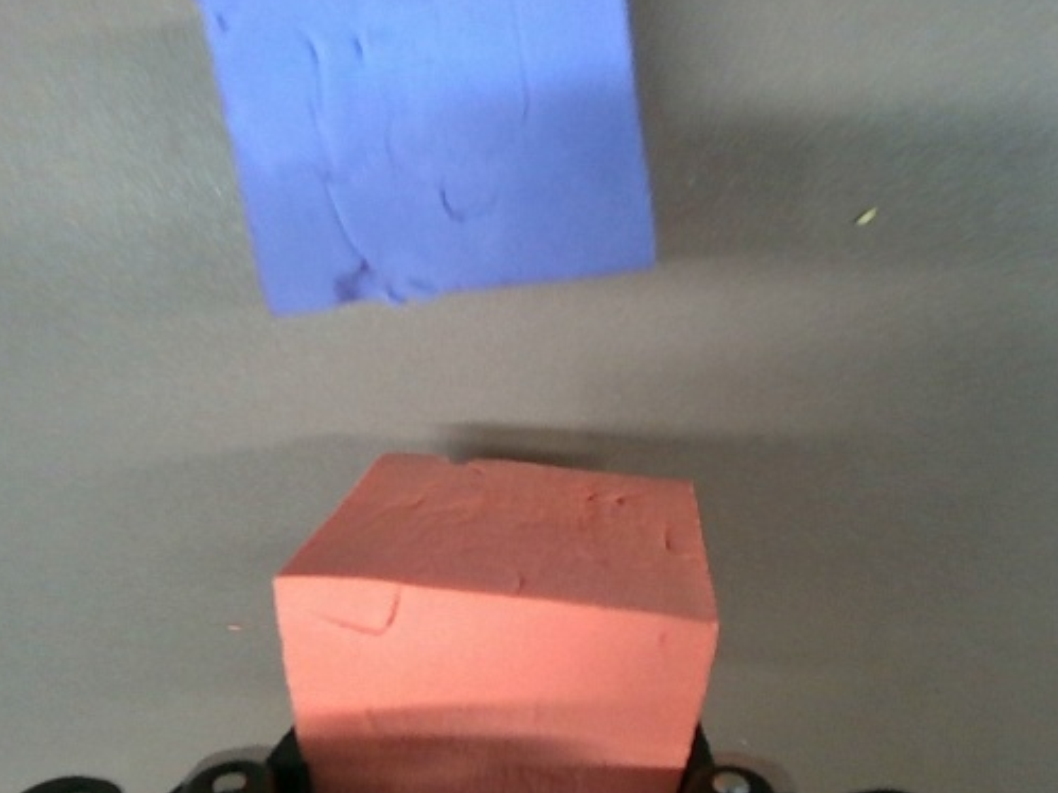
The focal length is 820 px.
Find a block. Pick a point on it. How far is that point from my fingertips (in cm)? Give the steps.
Where the fingertips would meet: pixel (508, 739), depth ≈ 16.4 cm
Block: pixel (499, 626), depth ≈ 11.8 cm
Ahead = object depth - fingertip depth = 11.8 - 16.4 = -4.6 cm
Right of the fingertips ≈ 0.2 cm
Down from the fingertips ≈ -3.4 cm
Straight-line distance = √(ahead² + right² + down²) = √((-4.6)² + 0.2² + (-3.4)²) = 5.7 cm
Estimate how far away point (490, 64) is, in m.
0.118
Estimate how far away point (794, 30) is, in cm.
16.7
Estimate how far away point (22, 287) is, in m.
0.186
